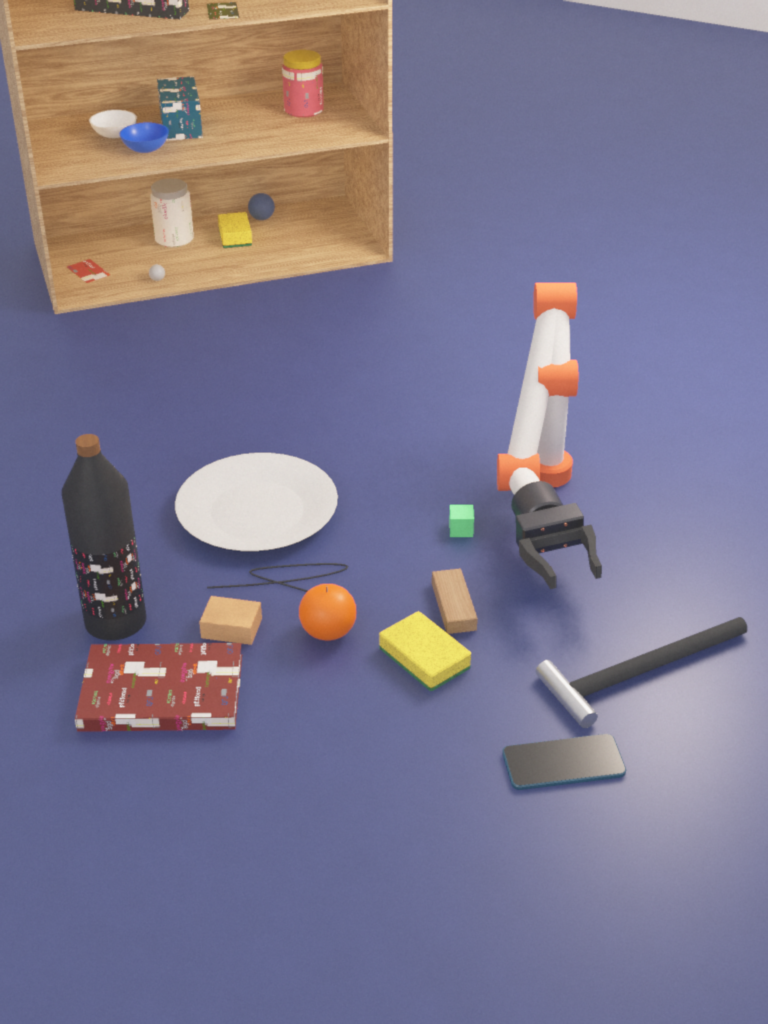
- What's the overall length of the sponge seen at x=425, y=651? Measure in meters. Just the number.
= 0.12
- distance camera the cube seen at x=461, y=520
Measure in meters. Just the number.
= 2.18
